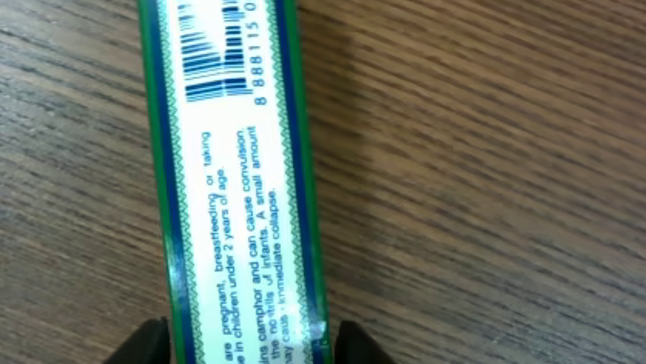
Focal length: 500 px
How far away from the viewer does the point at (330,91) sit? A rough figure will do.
Roughly 0.11 meters.
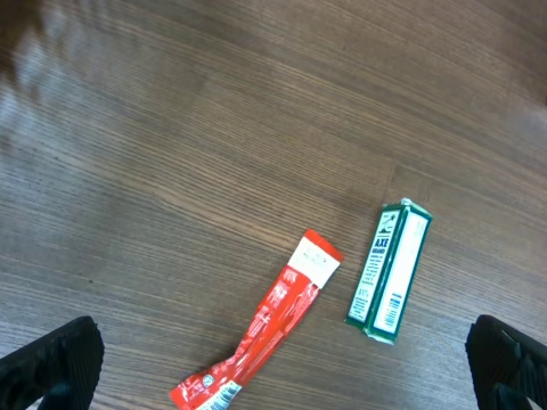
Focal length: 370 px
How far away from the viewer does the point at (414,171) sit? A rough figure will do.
Roughly 0.30 meters.
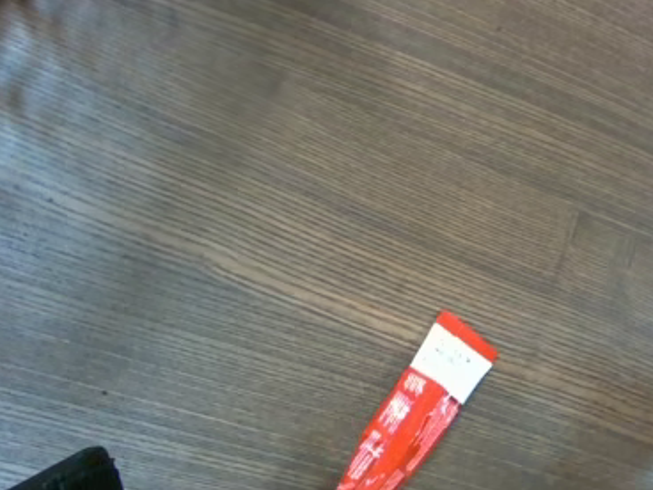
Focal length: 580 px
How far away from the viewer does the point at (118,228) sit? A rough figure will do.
Roughly 0.26 meters.
